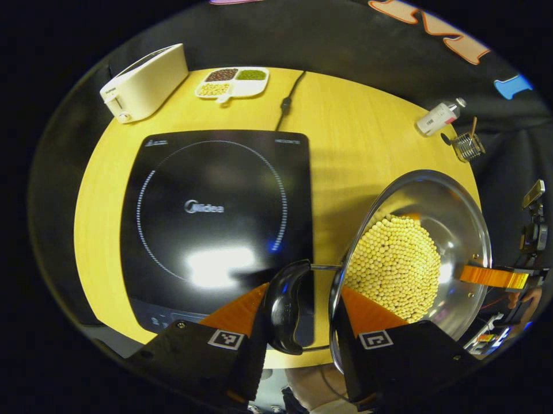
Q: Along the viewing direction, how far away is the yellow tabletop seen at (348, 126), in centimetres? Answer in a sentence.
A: Measured from the camera, the yellow tabletop seen at (348, 126) is 31.4 cm away.
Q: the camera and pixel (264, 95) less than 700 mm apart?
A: Yes
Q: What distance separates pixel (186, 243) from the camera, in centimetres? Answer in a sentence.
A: In camera coordinates, pixel (186, 243) has a depth of 19.5 cm.
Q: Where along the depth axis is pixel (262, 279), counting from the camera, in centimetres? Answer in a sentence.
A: The range from the camera to pixel (262, 279) is 19.3 cm.
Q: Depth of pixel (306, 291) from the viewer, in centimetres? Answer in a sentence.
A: The distance from the camera to pixel (306, 291) is 20.6 cm.
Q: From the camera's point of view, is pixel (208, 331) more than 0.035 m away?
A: Yes
